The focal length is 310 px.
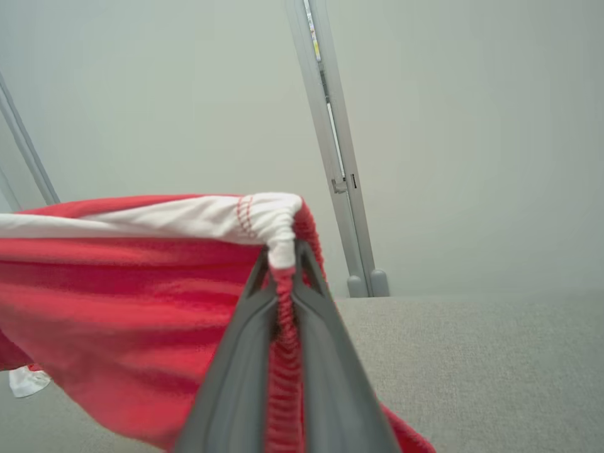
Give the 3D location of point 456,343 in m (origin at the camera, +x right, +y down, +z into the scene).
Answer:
(0.171, 0.131, 0.354)

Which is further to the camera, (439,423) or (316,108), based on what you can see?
(316,108)

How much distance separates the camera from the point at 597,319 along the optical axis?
35.1cm

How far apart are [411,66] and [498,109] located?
18.1cm

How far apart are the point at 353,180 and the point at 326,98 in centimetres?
19.0

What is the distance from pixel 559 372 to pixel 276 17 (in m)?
0.716

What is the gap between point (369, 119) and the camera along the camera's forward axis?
662mm

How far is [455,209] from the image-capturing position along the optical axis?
0.689 m

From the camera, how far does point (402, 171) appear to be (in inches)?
27.00

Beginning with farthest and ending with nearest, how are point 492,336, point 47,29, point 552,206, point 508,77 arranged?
point 47,29, point 552,206, point 508,77, point 492,336

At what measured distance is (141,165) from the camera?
2.750ft

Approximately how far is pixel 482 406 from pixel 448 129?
20.36 inches

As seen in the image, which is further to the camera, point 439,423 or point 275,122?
point 275,122

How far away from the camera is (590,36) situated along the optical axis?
52.5cm

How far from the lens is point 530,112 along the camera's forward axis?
0.591 meters

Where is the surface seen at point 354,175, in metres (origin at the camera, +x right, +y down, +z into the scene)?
(0.120, -0.116, 0.713)

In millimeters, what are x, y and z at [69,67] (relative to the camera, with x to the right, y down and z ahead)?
(-640, -443, 781)

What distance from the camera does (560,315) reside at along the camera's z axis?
370mm

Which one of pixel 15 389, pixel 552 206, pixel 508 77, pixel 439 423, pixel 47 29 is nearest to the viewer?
pixel 439 423

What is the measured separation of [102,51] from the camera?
741 mm

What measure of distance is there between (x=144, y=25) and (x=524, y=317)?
0.920 meters

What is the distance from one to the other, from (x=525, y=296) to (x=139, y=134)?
0.896m
